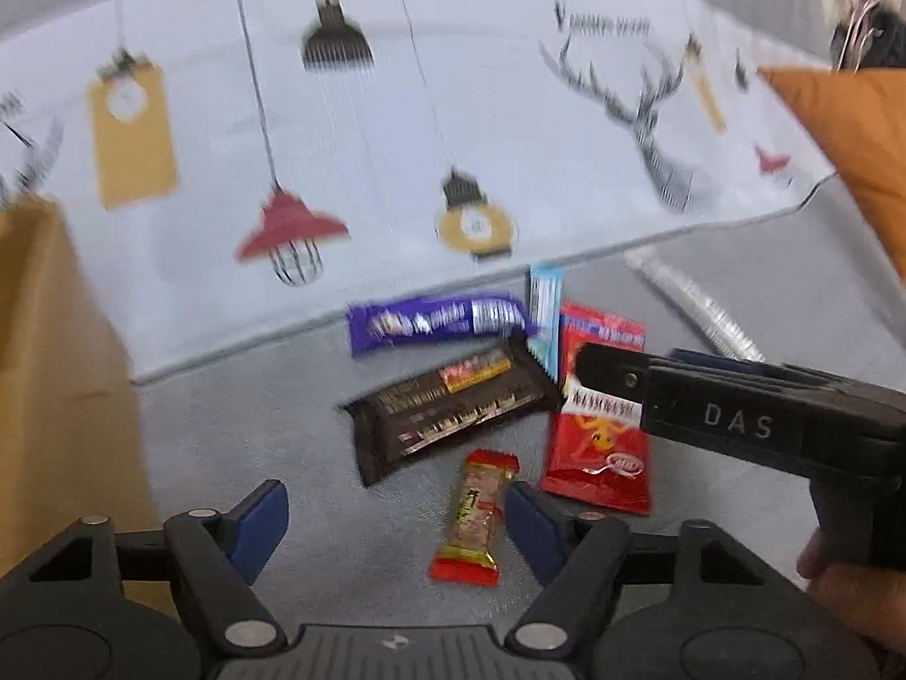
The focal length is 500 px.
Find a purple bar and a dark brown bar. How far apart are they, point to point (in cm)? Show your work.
Purple bar: at (435, 321), depth ~ 28.9 cm
Dark brown bar: at (445, 408), depth ~ 25.6 cm
Difference in the image plane ~ 4.9 cm
Depth difference = 28.9 - 25.6 = 3.3 cm
Straight-line distance = sqrt(difference in the image plane**2 + depth difference**2) = sqrt(4.9**2 + 3.3**2) = 5.9 cm
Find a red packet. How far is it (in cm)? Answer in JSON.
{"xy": [598, 441], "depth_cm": 25.3}
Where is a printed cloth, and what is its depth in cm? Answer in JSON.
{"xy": [379, 147], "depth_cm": 33.7}
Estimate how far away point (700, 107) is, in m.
0.433
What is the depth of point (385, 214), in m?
0.337
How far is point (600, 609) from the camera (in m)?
0.068
